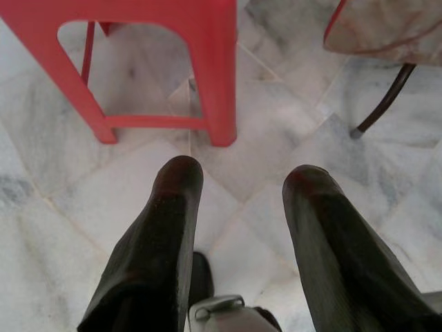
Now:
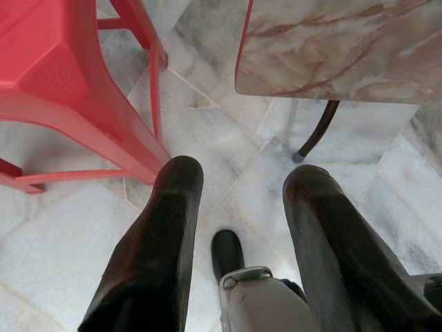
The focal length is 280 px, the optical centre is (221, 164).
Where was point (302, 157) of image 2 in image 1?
[361, 133]
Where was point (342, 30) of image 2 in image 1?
out of view
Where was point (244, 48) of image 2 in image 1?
out of view
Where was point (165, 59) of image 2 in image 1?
[236, 34]
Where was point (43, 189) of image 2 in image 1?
[116, 140]
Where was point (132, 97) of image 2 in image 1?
hidden
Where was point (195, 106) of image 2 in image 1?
[260, 79]
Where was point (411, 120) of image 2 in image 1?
out of view
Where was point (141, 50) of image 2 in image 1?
hidden
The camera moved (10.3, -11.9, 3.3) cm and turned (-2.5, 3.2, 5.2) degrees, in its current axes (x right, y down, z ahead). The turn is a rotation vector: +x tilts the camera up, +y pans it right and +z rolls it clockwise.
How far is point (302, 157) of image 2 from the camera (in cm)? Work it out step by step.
Same point in image 1: (361, 133)
Lens distortion: small
With the camera's turn undone = (361, 133) rotated by (2.5, -3.2, -5.2) degrees = (339, 110)
Shift in y = 110 − 157 = -47 px
Pixels from centre = 110 − 164 = -54 px
Depth = (focal length × move down − pixels from centre × move ahead) / shift = (280 × (-11.9) − (-54) × 3.3) / (-47) = (-3332 − (-178.2)) / (-47) = -3153.8 / (-47) = 67.1 cm
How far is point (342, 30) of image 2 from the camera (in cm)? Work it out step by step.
Same point in image 1: out of view, so can't triangulate
Depth by eye ≈ 28.5 cm
